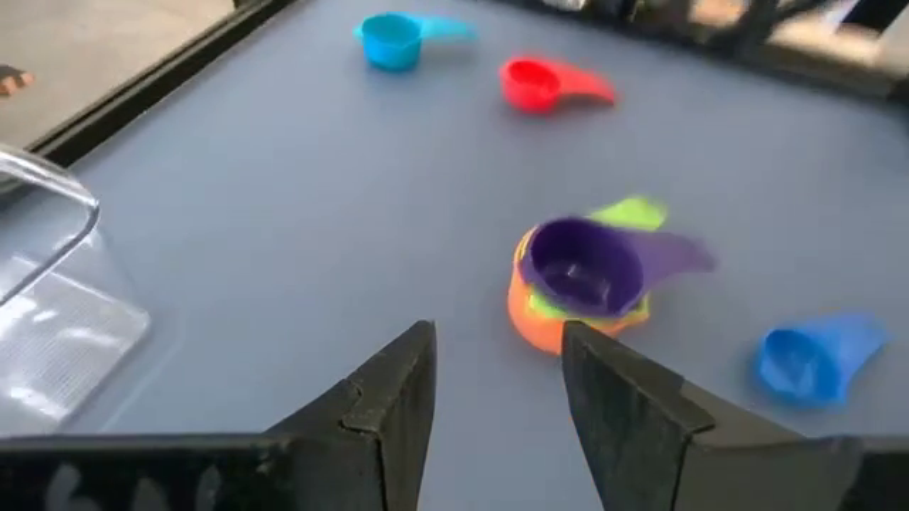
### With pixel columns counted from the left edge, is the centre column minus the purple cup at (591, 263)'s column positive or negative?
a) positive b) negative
b) negative

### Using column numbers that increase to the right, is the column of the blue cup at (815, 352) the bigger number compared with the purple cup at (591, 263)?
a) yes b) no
a) yes

